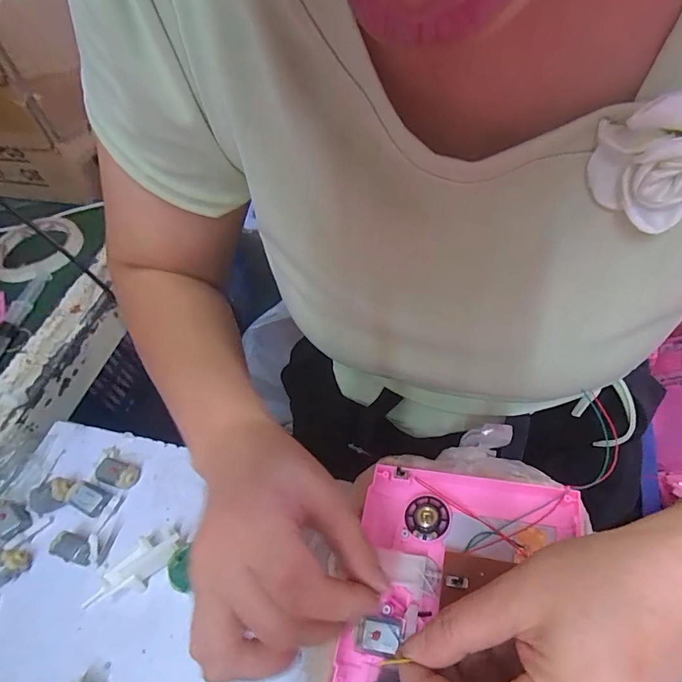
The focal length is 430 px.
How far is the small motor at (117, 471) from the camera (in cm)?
33.4
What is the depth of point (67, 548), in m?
0.297
